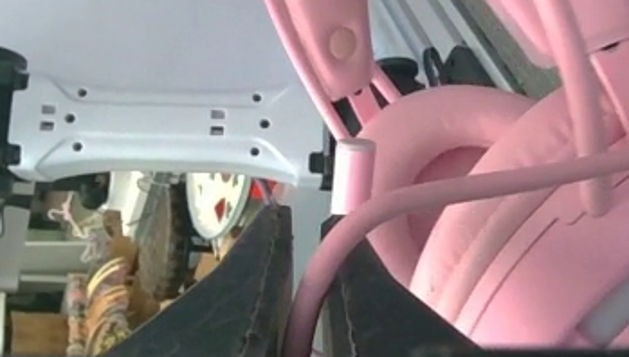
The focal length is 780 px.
Distance from pixel (536, 265) to pixel (469, 33), in cm? Digits only.
47.4
How far from the camera would you say pixel (31, 334) is, in cm? Digits only.
402.9
Does the gap between the lens and pixel (469, 33) exceed 41 centimeters? Yes or no?
yes
Any idea how far pixel (350, 49) is from pixel (246, 354), in cm? Digits only.
20.4
